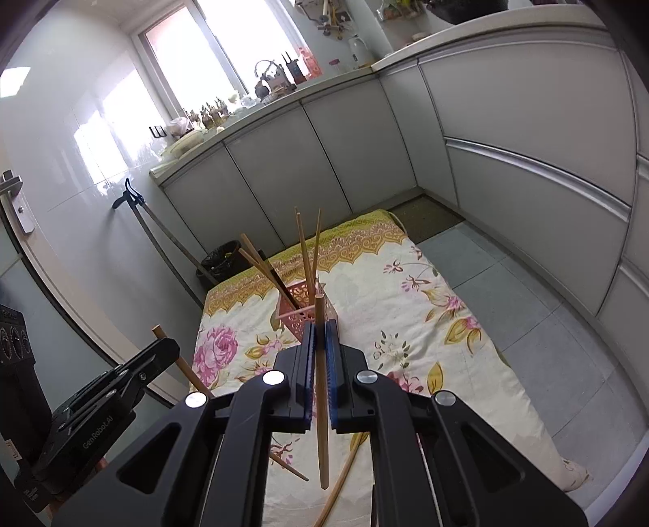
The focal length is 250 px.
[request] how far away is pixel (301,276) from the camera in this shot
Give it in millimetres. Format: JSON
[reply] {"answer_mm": 627}
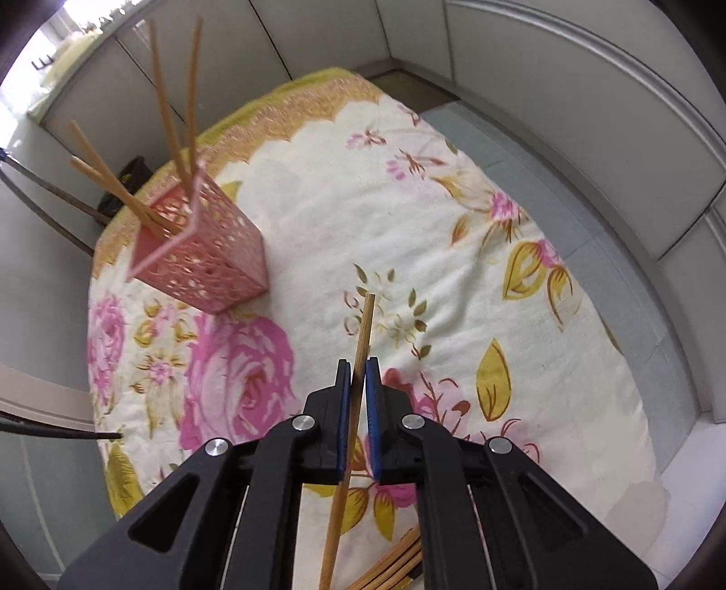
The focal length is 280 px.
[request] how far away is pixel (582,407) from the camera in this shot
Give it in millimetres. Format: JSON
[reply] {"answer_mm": 130}
